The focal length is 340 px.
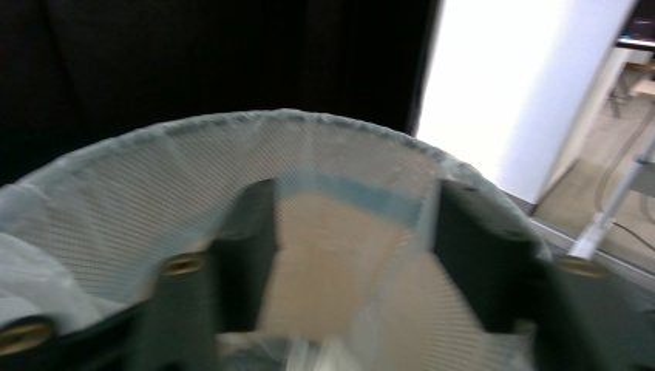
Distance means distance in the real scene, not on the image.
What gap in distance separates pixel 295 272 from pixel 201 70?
112.8 centimetres

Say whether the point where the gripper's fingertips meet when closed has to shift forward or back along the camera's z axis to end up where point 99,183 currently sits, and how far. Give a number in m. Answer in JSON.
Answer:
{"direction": "forward", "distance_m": 0.073}

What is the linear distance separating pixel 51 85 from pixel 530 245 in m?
1.289

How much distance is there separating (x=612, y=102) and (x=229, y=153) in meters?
3.869

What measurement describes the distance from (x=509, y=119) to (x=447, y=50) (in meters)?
0.437

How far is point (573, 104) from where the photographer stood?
1.391 metres

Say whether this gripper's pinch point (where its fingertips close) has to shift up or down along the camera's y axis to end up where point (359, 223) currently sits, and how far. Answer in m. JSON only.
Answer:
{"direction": "down", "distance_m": 0.024}

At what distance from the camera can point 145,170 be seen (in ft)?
0.691

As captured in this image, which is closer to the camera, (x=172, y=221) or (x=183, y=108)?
(x=172, y=221)

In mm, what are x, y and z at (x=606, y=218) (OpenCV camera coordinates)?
(1262, 152, 1505)

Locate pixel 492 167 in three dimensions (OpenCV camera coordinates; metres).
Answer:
(0.843, -0.089, 1.709)

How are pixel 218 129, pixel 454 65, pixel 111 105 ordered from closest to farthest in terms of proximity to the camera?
pixel 218 129 → pixel 111 105 → pixel 454 65

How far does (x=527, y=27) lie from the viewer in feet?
4.479

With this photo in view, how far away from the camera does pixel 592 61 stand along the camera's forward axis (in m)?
1.298

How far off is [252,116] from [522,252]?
20.6cm

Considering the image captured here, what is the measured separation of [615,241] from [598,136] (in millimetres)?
1456

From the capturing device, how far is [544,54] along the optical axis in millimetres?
1375

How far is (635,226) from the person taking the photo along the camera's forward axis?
63.44 inches

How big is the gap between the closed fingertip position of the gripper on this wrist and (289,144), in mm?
151

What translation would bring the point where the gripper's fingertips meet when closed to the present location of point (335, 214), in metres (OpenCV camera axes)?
(-0.001, 0.017, 0.166)

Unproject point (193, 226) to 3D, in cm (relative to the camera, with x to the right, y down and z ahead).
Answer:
(-10.0, 3.1, 25.1)

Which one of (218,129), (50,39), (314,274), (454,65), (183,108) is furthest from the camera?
(454,65)

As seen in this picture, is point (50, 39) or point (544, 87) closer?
point (50, 39)

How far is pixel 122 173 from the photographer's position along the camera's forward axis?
198mm

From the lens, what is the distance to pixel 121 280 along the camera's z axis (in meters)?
0.210

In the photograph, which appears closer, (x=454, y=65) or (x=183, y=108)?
(x=183, y=108)

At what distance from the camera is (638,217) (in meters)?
1.676
